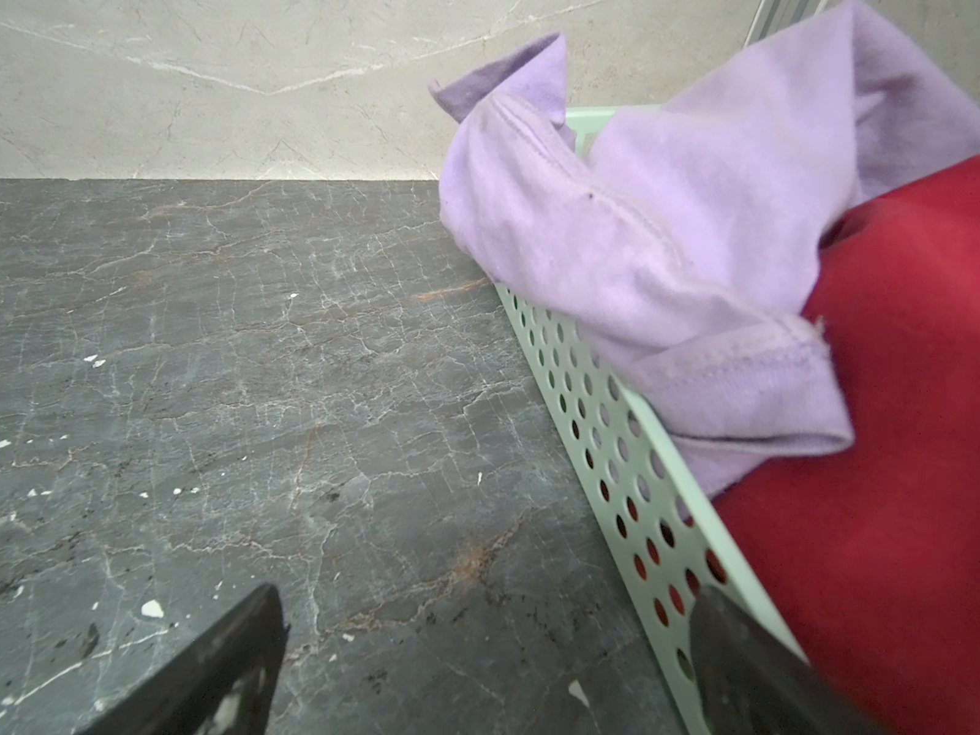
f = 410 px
To point the jaws dead-on at the fabric @ (921, 547), how much should they move horizontally and vertically in the end effector's frame?
Answer:
8 centimeters right and 3 centimeters up, then it's aligned.
How far forward must the end effector still travel before its fingertips come level with the mint-green basket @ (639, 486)?
Answer:
Around 5 centimeters to go.
right shift needed to reach the mint-green basket?
Answer:
yes
I'd like the distance from the camera to the fabric @ (921, 547).
Answer:
7 centimeters.
